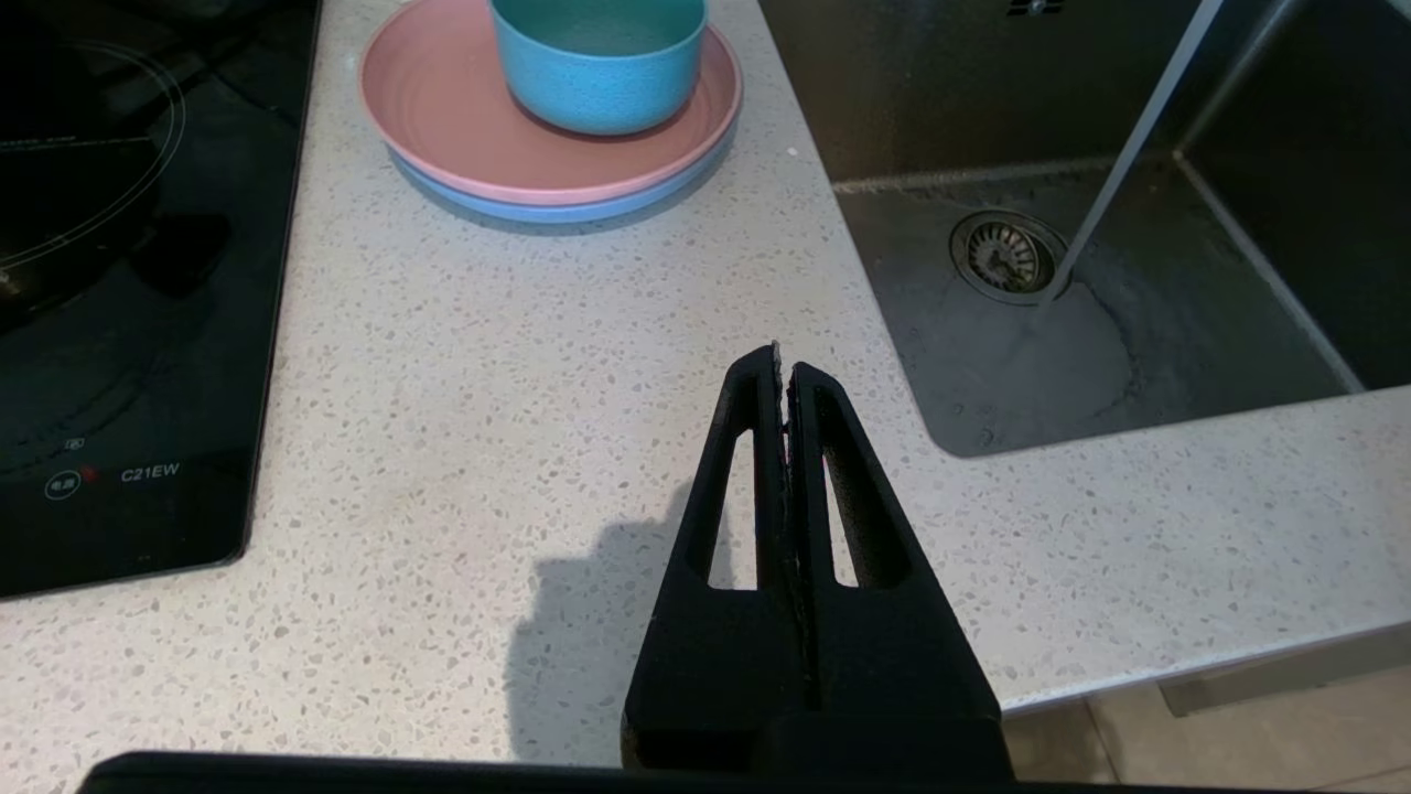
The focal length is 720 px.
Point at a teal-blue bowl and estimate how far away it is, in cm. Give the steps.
Location: (595, 100)
Edges: (502, 67), (698, 67)
Size in the image = 698 - 502 = 196 px
Actual size ~ 9.5 cm
Distance from the camera = focal length * actual size / size in the image = 720 * 9.5 / 196 = 34.9 cm
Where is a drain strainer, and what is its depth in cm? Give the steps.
Location: (1006, 249)
Edges: (954, 231), (1053, 277)
Size in the image = sqrt((1053 - 954)**2 + (277 - 231)**2) = 109 px
Actual size ~ 9.6 cm
Distance from the camera = focal length * actual size / size in the image = 720 * 9.6 / 109 = 63.4 cm
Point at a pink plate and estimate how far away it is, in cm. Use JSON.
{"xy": [448, 117], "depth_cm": 35.9}
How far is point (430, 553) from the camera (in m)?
0.251
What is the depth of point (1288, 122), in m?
0.626
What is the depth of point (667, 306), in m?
0.316
